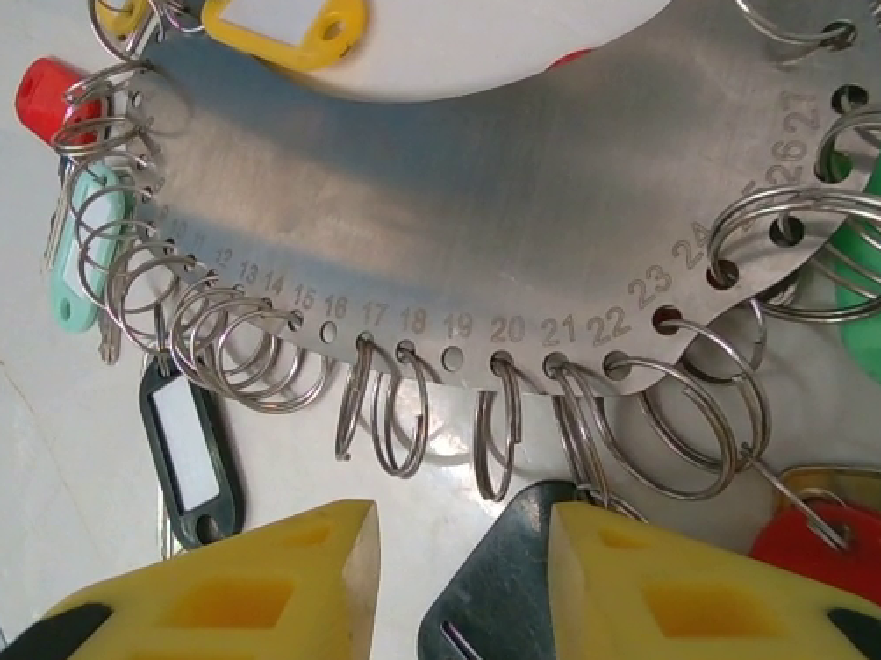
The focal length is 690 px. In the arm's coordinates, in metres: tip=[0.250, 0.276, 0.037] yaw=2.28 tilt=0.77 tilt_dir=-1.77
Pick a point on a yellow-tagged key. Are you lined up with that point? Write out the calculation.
Yellow-tagged key: pixel (279, 13)
Going straight down, the gripper lands at: (536, 503)
Error right in the picture ≈ -0.061 m
Error up in the picture ≈ 0.101 m
Picture right, in the arm's axes = (cos(yaw), sin(yaw)) = (cos(2.28), sin(2.28)) = (-0.651, 0.759)
Picture up, in the arm's axes = (-sin(yaw), cos(yaw)) = (-0.759, -0.651)
Move = error right * picture right + error up * picture up = -0.061 * (-0.651, 0.759) + 0.101 * (-0.759, -0.651) = (-0.037, -0.112) m
Target = tip + move = (0.250, 0.276) + (-0.037, -0.112) = (0.213, 0.164) m
Length of the move = sqrt((-0.037)^2 + (-0.112)^2) = 0.118 m
Lined up (within 0.02 m)? 0.118 >= 0.02, so no
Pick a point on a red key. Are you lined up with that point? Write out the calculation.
Red key: pixel (42, 109)
Going straight down, the gripper lands at: (536, 503)
Error right in the picture ≈ -0.160 m
Error up in the picture ≈ 0.098 m
Picture right, in the arm's axes = (cos(yaw), sin(yaw)) = (cos(2.28), sin(2.28)) = (-0.651, 0.759)
Picture up, in the arm's axes = (-sin(yaw), cos(yaw)) = (-0.759, -0.651)
Move = error right * picture right + error up * picture up = -0.160 * (-0.651, 0.759) + 0.098 * (-0.759, -0.651) = (0.030, -0.185) m
Target = tip + move = (0.250, 0.276) + (0.030, -0.185) = (0.280, 0.091) m
Length of the move = sqrt(0.030^2 + (-0.185)^2) = 0.187 m
Lined up (within 0.02 m)? 0.187 >= 0.02, so no
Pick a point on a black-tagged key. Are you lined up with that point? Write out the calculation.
Black-tagged key: pixel (199, 478)
Going straight down, the gripper lands at: (536, 503)
Error right in the picture ≈ -0.085 m
Error up in the picture ≈ -0.004 m
Picture right, in the arm's axes = (cos(yaw), sin(yaw)) = (cos(2.28), sin(2.28)) = (-0.651, 0.759)
Picture up, in the arm's axes = (-sin(yaw), cos(yaw)) = (-0.759, -0.651)
Move = error right * picture right + error up * picture up = -0.085 * (-0.651, 0.759) + (-0.004) * (-0.759, -0.651) = (0.058, -0.062) m
Target = tip + move = (0.250, 0.276) + (0.058, -0.062) = (0.308, 0.214) m
Length of the move = sqrt(0.058^2 + (-0.062)^2) = 0.085 m
Lined up (within 0.02 m)? 0.085 >= 0.02, so no
